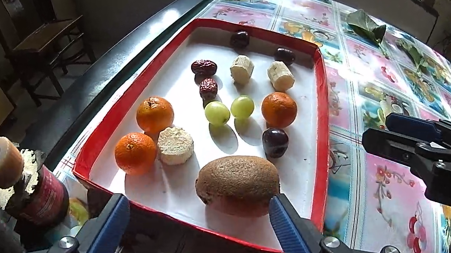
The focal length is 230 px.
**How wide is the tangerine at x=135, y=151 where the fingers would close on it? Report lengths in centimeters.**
3.6 cm

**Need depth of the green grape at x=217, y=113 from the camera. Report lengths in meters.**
0.217 m

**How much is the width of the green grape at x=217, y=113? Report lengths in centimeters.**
2.5 cm

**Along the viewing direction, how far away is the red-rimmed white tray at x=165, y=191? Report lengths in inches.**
7.5 in

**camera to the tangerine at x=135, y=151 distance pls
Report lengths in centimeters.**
17.8 cm

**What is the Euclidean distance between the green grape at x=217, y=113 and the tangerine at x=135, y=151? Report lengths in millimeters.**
86 mm

